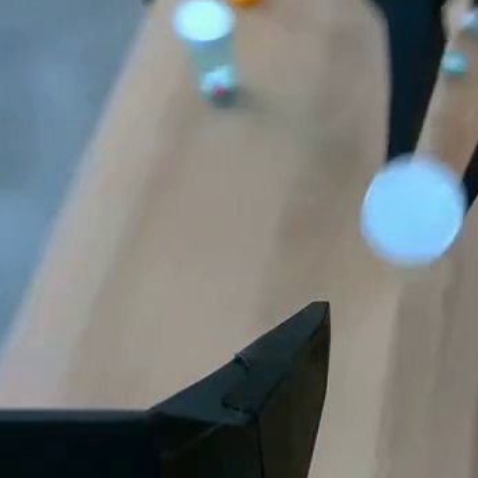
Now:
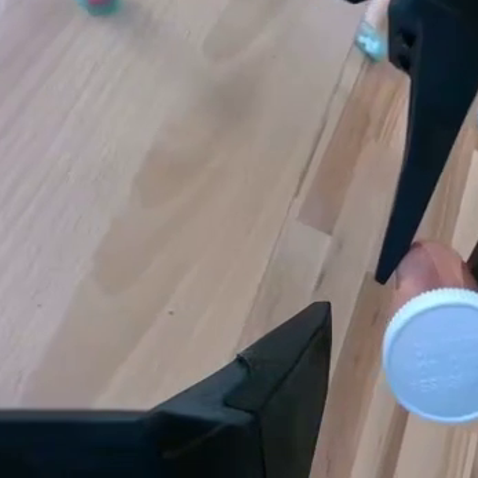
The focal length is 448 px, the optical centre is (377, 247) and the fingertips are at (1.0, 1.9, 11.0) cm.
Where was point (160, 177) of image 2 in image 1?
[292, 231]
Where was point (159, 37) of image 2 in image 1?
[273, 111]
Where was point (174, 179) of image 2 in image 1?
[305, 231]
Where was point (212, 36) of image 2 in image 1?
[317, 98]
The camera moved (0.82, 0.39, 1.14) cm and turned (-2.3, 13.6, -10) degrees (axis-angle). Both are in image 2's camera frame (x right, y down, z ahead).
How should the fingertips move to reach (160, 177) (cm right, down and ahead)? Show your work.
Same point in image 1: (292, 231)
Lens distortion: small, but the shift is too small to rely on once the turn is undone
Estimated depth ≈ 23.4 cm
Right of the camera = (x − centre x) × depth / focal length = (160 − 377) × 23.4 / 448 = -11.3 cm
Down from the camera = (y − centre y) × depth / focal length = (177 − 247) × 23.4 / 448 = -3.7 cm
Offset = (right, down, depth) − fingertips = (-11.3, -3.7, 23.4) − (1.0, 1.9, 11.0) = (-12.3, -5.6, 12.4) cm
Between the fingers? no
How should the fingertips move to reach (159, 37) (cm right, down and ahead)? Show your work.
Same point in image 1: (273, 111)
Lens distortion: small, but the shift is too small to rely on once the turn is undone
Estimated depth ≈ 24.5 cm
Right of the camera ≈ -12.1 cm
Down from the camera ≈ -11.6 cm
Offset = (right, down, depth) − fingertips = (-12.1, -11.6, 24.5) − (1.0, 1.9, 11.0) = (-13.1, -13.5, 13.5) cm
Between the fingers? no
